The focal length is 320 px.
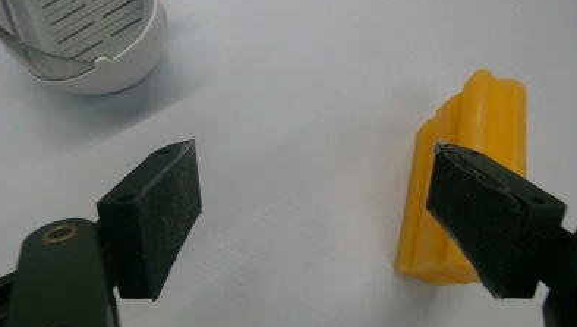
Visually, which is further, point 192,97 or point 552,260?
point 192,97

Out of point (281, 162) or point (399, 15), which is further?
point (399, 15)

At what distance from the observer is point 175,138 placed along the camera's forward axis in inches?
8.38

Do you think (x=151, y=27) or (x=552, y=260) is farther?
(x=151, y=27)

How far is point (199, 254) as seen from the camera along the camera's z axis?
185 mm

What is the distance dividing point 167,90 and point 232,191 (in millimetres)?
89

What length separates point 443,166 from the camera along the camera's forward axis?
97 mm

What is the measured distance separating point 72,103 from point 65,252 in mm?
193

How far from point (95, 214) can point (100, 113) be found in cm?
7.0

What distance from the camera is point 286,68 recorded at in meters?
0.24

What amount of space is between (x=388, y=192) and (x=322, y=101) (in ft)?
0.27

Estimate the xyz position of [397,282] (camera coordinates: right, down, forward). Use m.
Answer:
(0.066, 0.071, 0.188)

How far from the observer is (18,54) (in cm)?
16.6

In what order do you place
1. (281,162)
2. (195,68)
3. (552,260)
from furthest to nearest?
(195,68) → (281,162) → (552,260)

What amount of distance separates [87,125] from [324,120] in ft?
0.52

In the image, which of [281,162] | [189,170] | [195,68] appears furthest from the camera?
[195,68]

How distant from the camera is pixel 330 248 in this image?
192mm

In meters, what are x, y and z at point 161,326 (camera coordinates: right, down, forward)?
(-0.067, 0.087, 0.168)

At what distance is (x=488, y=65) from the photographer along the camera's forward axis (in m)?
0.27

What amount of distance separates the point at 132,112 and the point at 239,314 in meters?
0.15

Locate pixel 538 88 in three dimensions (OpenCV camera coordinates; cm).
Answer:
(20.9, -6.2, 26.0)

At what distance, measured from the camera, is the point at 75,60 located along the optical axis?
0.17 metres

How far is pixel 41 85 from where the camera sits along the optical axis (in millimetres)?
220
